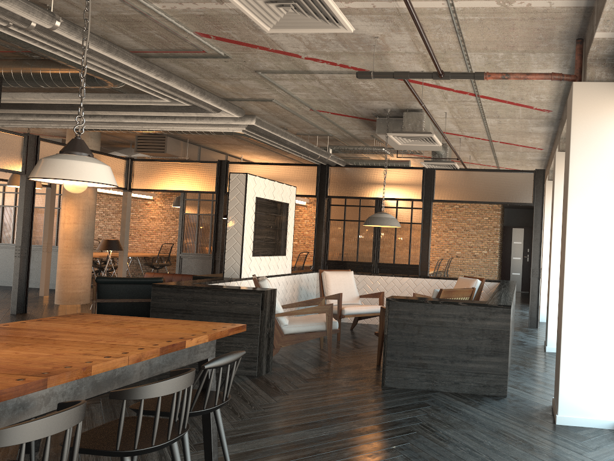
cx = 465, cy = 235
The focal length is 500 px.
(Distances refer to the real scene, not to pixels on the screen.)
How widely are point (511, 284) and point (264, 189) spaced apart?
3.64m

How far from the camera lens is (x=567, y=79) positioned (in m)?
4.11

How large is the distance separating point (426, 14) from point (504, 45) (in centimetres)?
82

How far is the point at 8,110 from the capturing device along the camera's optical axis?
237 inches

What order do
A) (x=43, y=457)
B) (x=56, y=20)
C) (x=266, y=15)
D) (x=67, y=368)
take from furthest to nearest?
(x=56, y=20), (x=266, y=15), (x=67, y=368), (x=43, y=457)

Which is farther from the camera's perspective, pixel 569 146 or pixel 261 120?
pixel 261 120

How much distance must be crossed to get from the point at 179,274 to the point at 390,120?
485 centimetres

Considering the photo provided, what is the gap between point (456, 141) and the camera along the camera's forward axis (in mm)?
8367

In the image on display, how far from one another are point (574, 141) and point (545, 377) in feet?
8.53

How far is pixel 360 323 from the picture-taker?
26.8 ft

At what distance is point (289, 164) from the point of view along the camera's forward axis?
30.2 feet

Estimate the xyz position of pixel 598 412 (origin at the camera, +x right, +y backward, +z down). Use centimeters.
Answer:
(103, -383, 136)

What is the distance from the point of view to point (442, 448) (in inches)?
130

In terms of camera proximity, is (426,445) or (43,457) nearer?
(43,457)

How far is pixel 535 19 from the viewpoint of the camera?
12.6ft

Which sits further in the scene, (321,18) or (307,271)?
(307,271)

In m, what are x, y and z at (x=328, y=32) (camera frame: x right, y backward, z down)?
(-0.91, -3.31, -1.35)

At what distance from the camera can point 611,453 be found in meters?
3.34

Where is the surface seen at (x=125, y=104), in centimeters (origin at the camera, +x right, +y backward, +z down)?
(-385, -565, -148)

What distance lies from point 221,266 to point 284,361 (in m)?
4.78

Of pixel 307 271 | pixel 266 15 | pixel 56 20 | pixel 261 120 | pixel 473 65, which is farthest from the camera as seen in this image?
pixel 307 271

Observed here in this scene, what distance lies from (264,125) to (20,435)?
5.22 meters

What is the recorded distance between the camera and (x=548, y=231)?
30.9 ft
